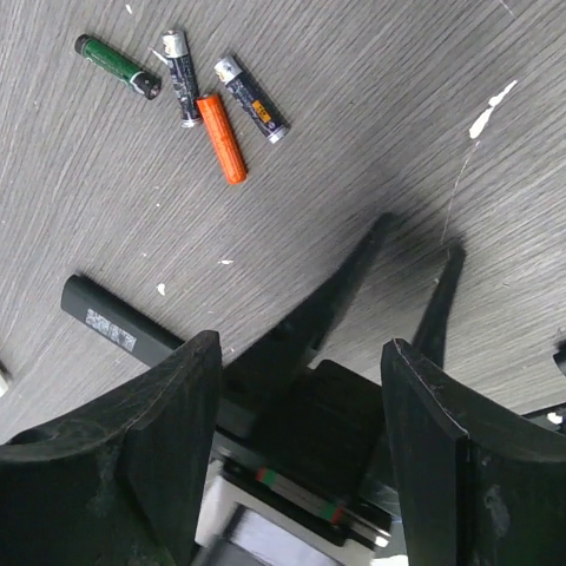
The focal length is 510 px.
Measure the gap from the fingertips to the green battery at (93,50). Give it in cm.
It measures 18.3 cm.
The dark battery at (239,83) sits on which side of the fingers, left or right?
Easy: left.
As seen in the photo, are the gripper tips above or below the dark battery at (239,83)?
The gripper tips appear below the dark battery at (239,83) in the photo.
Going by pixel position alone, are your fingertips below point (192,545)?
No.
